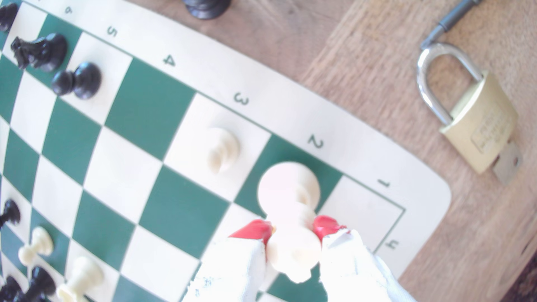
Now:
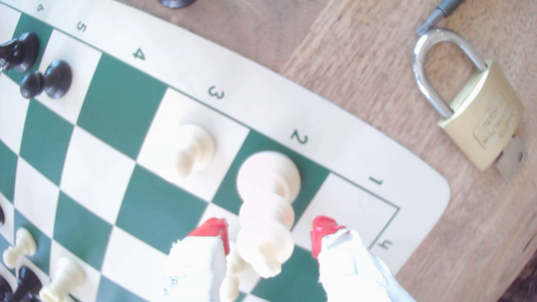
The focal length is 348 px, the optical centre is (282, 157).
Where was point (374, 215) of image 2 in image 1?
[382, 216]
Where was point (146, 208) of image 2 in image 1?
[170, 207]
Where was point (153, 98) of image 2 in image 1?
[181, 102]
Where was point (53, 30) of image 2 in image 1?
[82, 33]
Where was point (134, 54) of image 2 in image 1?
[164, 61]
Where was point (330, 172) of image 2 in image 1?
[342, 174]
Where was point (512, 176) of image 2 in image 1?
[509, 179]
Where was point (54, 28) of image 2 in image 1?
[83, 31]
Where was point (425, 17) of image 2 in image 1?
[427, 32]
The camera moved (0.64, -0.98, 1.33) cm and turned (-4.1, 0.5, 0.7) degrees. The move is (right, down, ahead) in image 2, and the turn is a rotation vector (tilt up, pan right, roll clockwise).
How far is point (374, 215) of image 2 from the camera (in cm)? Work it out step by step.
In image 1: (382, 216)
Lens distortion: too large to triangulate
Estimated depth: about 14.4 cm
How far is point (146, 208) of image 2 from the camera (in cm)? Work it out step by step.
In image 1: (170, 207)
Lens distortion: too large to triangulate
Estimated depth: about 14.2 cm
